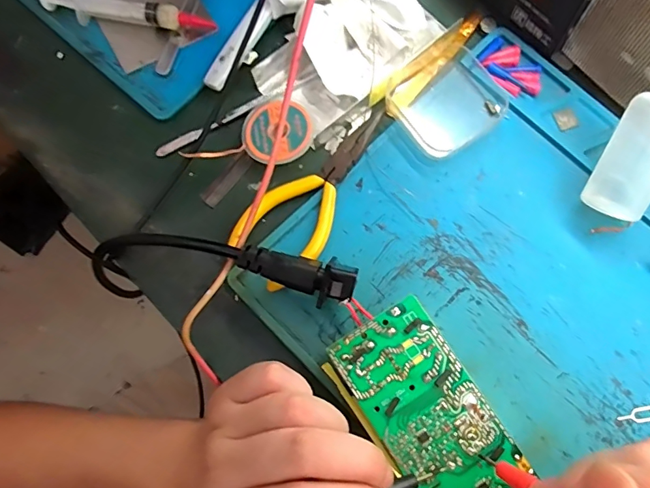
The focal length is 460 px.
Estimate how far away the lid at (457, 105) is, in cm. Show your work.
Edge pixels: (410, 137), (488, 74)
Actual span ≈ 6.4 cm
Span in pixels = sqrt((488 - 410)^2 + (137 - 74)^2) = 100 px
Distance from the camera = focal length * actual span / span in pixels = 460 * 6.4 / 100 = 29.4 cm
